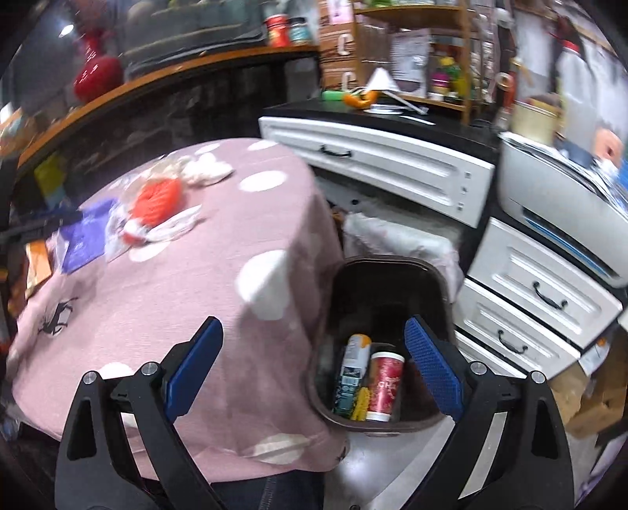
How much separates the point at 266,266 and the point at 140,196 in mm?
248

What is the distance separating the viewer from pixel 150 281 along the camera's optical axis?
20.8 centimetres

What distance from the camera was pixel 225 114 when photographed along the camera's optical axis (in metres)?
1.30

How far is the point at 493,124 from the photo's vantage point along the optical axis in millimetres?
334

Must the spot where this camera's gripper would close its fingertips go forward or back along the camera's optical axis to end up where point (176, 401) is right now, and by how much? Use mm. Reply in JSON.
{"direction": "back", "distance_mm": 71}

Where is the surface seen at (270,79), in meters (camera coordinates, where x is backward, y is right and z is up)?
(-1.093, -0.256, 0.991)

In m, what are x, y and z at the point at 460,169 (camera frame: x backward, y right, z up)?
(-0.389, 0.282, 0.165)

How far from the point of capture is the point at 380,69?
0.52m

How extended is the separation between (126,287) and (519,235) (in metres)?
0.64

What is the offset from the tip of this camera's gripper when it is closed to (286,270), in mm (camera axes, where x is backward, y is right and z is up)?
(-91, -28, 22)

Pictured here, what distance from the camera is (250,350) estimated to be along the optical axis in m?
0.18

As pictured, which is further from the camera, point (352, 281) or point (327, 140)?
point (327, 140)

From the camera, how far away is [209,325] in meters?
0.10

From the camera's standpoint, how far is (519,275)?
0.39 metres

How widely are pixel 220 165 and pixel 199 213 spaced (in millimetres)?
115

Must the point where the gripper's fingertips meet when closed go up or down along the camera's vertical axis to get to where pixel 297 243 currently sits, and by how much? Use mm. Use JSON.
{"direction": "up", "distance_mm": 47}

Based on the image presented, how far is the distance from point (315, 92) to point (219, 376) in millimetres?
1318

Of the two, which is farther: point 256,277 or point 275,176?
point 275,176

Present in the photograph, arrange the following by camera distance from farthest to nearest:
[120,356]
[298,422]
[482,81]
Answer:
[482,81] → [298,422] → [120,356]

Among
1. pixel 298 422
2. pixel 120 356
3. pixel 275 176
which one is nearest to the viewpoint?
pixel 120 356

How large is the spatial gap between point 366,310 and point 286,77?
1313 millimetres

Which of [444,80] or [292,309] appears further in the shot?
[444,80]

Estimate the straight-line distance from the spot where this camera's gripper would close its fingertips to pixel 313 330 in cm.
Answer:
22.0

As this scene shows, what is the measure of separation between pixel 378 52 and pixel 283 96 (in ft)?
2.46

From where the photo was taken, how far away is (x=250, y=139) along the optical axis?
549mm

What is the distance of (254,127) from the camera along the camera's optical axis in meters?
1.45

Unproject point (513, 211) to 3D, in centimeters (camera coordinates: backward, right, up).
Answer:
(-34.4, 38.3, 8.1)
